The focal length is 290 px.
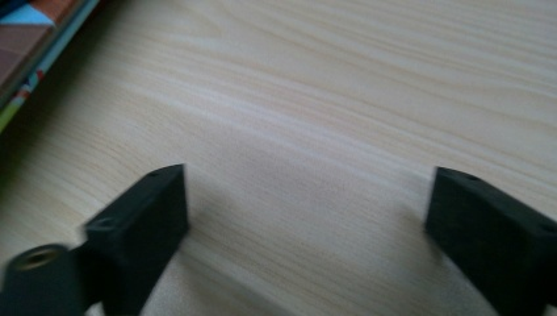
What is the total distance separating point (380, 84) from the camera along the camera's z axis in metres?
0.129

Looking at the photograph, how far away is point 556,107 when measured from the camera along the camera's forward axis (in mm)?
122

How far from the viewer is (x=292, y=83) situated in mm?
130

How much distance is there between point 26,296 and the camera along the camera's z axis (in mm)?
45

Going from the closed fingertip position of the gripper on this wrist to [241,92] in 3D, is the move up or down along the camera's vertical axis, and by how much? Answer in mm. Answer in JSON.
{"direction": "up", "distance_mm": 38}

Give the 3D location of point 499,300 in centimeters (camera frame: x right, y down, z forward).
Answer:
(4.9, 3.2, 6.3)

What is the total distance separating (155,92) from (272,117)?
0.054m

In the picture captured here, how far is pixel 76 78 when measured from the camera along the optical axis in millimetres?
131

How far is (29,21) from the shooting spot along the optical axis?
0.344 ft

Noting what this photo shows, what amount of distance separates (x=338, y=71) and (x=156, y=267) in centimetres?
10.9

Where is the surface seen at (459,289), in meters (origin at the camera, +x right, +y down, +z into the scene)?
(0.057, 0.041, 0.089)

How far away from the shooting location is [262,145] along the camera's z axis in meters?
0.114

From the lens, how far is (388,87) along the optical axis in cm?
12.8

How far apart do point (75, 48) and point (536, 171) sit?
211 millimetres

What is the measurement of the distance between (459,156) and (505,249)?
58mm

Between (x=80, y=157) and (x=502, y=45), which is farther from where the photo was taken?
(x=502, y=45)

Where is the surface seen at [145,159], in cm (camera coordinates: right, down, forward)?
(-5.1, 0.0, 11.0)

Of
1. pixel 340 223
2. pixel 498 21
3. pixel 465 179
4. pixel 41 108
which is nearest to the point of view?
pixel 465 179

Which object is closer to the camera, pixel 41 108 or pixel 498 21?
pixel 41 108

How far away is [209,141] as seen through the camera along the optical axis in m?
0.115

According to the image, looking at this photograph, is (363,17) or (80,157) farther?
(363,17)

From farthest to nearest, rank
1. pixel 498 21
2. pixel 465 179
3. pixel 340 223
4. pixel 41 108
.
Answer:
1. pixel 498 21
2. pixel 41 108
3. pixel 340 223
4. pixel 465 179

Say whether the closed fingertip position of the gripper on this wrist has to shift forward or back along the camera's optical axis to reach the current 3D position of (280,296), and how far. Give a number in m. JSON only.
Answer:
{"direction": "back", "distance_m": 0.025}

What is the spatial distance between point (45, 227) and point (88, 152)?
1.20 inches

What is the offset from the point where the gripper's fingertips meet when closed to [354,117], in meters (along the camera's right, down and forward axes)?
(0.023, -0.025, 0.008)

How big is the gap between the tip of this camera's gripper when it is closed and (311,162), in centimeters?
0.8

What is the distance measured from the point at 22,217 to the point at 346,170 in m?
0.116
